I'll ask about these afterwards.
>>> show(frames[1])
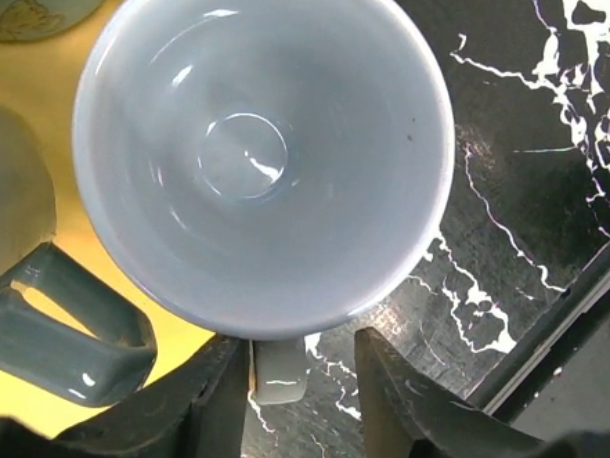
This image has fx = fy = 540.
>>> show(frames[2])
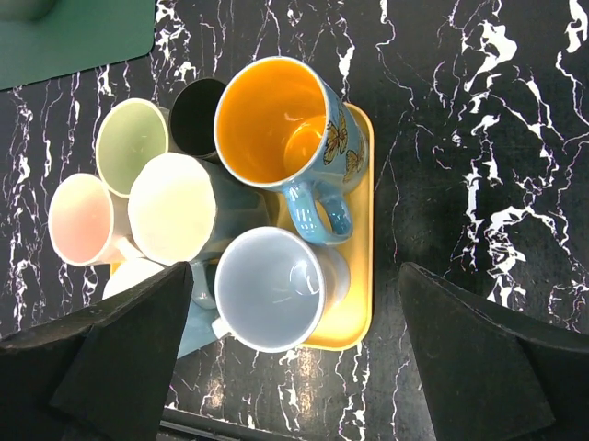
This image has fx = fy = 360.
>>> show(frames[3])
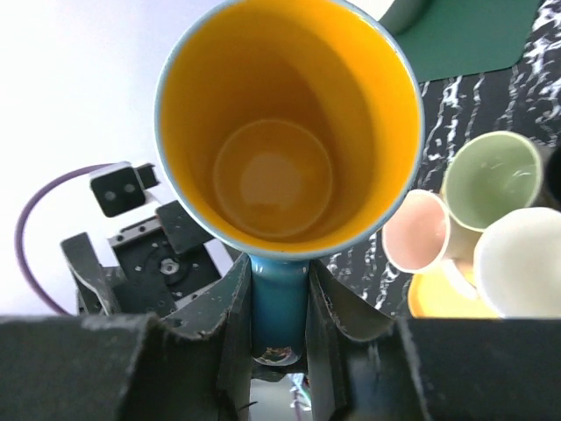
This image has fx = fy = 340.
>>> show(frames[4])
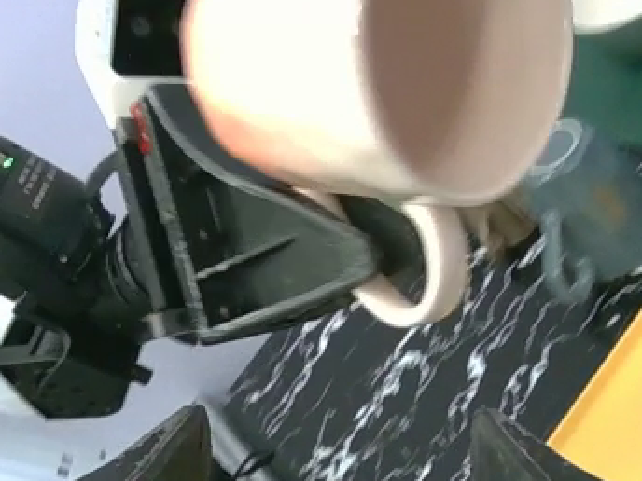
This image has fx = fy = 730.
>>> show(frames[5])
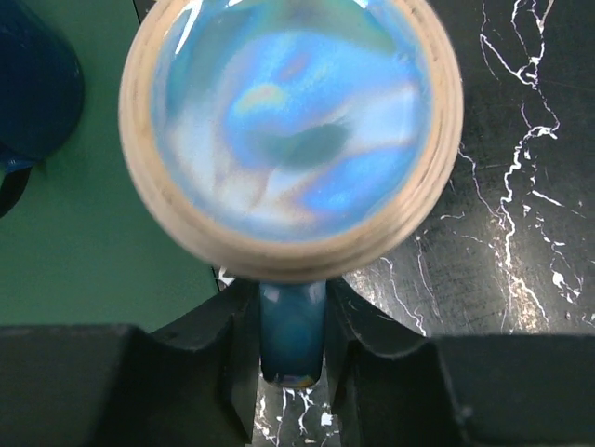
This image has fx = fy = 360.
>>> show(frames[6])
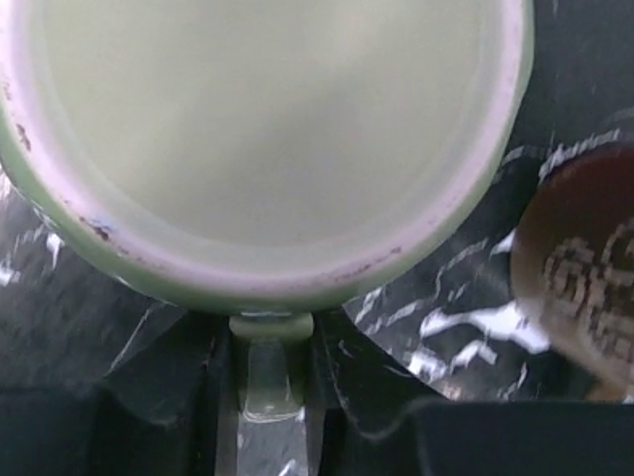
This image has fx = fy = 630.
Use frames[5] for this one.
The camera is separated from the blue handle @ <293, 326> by 10.5 cm.
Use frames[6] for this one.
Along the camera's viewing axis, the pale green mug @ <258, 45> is 8.6 cm out.
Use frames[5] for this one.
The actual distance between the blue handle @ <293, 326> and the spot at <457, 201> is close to 13.2 cm.
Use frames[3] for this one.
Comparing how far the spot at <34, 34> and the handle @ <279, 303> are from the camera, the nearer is the handle @ <279, 303>.
